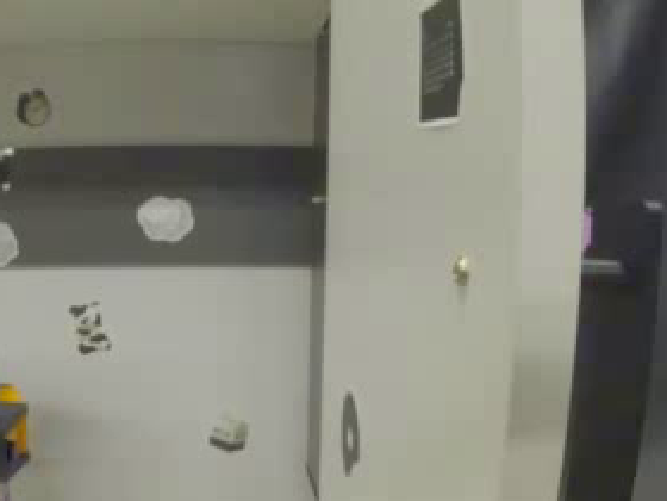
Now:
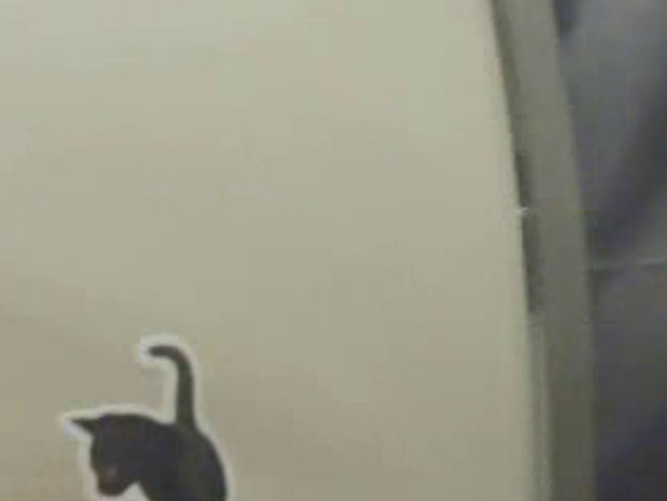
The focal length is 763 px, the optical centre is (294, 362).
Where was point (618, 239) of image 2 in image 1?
hidden
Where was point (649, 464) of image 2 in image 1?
hidden
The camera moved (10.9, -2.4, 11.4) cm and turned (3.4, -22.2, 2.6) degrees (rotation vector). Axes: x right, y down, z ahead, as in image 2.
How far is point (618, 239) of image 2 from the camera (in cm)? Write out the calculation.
Same point in image 1: hidden, so can't triangulate
Depth ≈ 75.0 cm
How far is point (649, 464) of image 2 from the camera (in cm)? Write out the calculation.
Same point in image 1: hidden, so can't triangulate
Depth ≈ 77.5 cm
